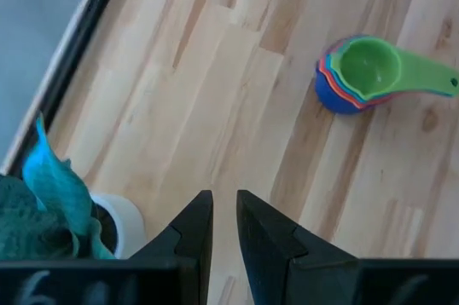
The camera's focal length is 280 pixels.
Q: State whether the white potted plant at <55, 214> appears left or right of the gripper.
A: left
Q: How much up-down offset separates the white potted plant at <55, 214> from the TCP's approach line in the tool frame?
A: down by 6.9 centimetres
Q: What's the along-axis gap between the gripper tips and the white potted plant at <55, 214>?
A: 10.2 centimetres
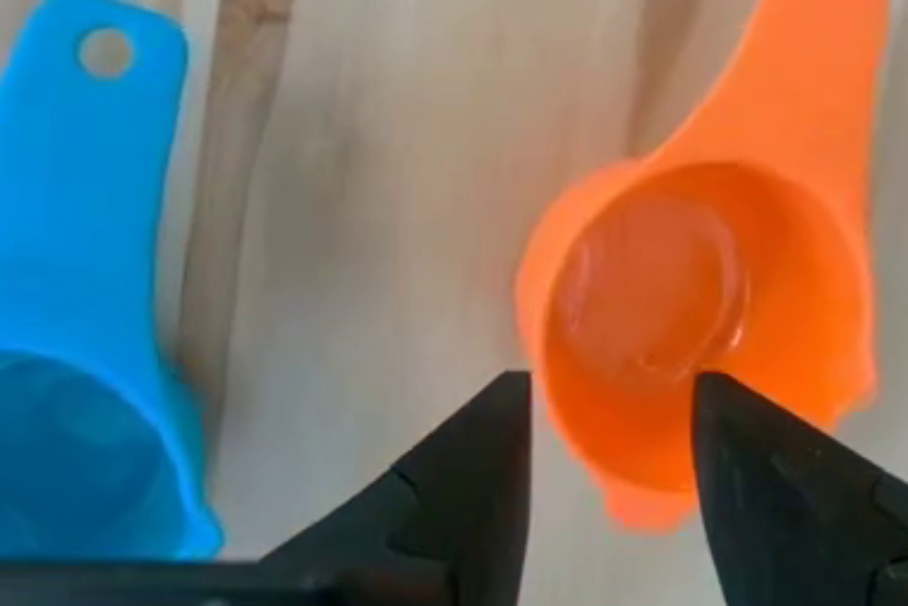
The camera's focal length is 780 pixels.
Q: State whether the teal cup at <8, 377> appears left or right of the gripper.
A: left
Q: What's the along-axis gap between the gripper tips and the orange cup at <703, 305>?
A: 10.0 centimetres
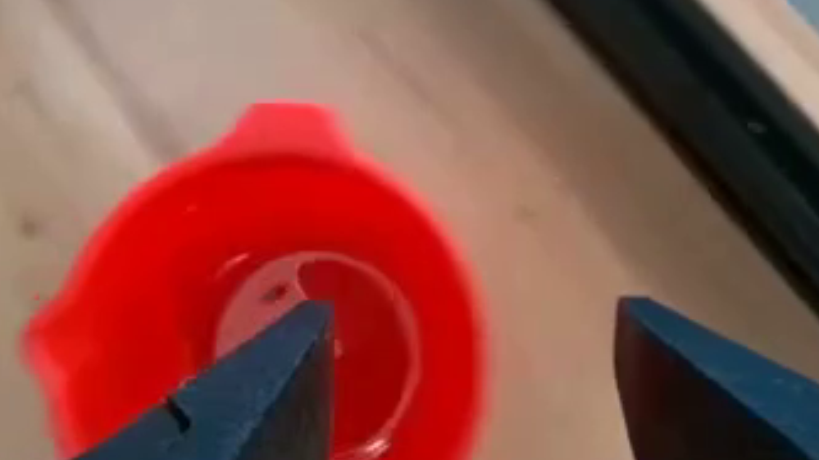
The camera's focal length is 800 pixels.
Q: State whether the red cup at <394, 242> appears left or right of the gripper.
A: left
Q: What's the along-axis gap between the gripper tips and the red cup at <394, 242>?
A: 4.0 centimetres
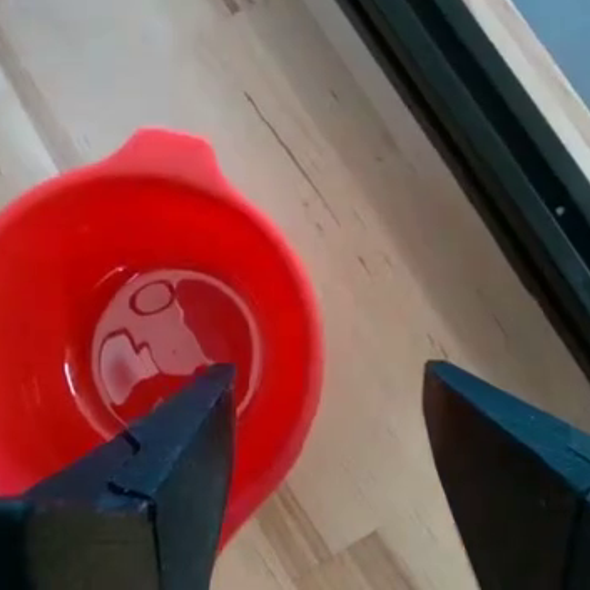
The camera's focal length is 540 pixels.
Q: State whether the red cup at <117, 348> appears left or right of the gripper.
A: left
Q: What's the along-axis gap between the gripper tips and the red cup at <117, 348>?
A: 3.3 centimetres
